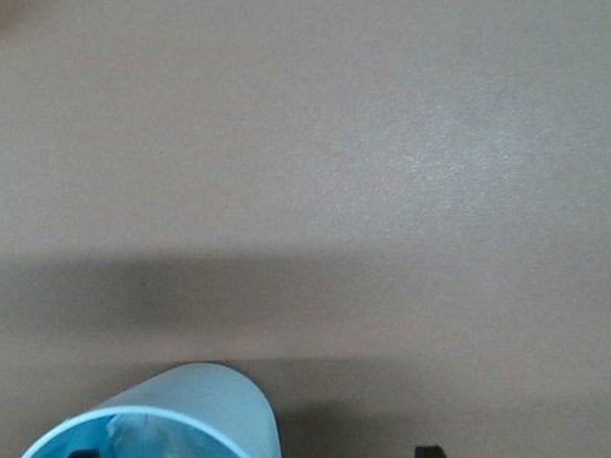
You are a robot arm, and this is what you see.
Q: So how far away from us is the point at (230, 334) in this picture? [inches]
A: 8.1 inches
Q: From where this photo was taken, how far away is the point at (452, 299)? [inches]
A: 8.0 inches
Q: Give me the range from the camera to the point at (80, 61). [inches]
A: 8.1 inches
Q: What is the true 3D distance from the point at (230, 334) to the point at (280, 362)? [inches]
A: 0.9 inches
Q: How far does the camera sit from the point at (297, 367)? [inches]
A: 8.1 inches
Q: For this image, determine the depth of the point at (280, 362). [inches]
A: 8.1 inches
